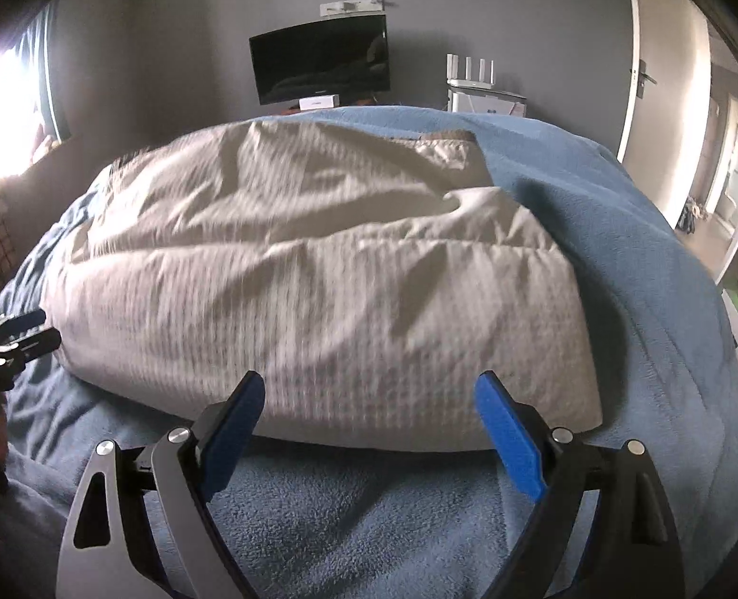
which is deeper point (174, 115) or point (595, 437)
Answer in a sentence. Point (174, 115) is further.
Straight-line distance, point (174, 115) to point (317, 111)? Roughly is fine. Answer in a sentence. It's about 157 cm.
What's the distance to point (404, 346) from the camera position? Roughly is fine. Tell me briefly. 14 cm or so.
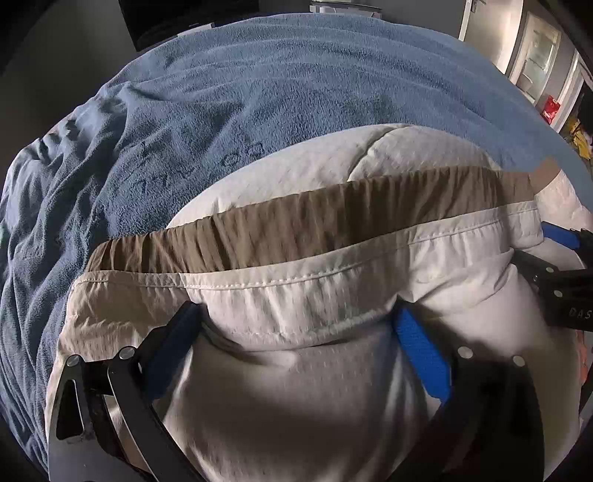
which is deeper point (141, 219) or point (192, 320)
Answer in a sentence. Point (141, 219) is further.
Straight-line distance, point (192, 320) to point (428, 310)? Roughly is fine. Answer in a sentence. It's about 11 cm.
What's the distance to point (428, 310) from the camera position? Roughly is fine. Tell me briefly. 9 cm or so.
